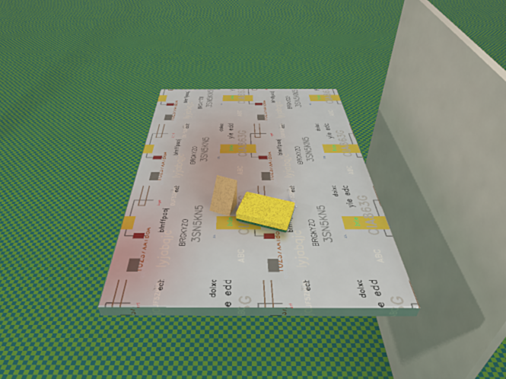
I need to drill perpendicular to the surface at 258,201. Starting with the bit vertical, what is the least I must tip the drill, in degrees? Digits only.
0
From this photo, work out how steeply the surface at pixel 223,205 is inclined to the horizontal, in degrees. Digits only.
57
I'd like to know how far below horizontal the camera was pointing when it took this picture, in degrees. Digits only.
41
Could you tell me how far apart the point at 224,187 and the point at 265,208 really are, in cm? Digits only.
10
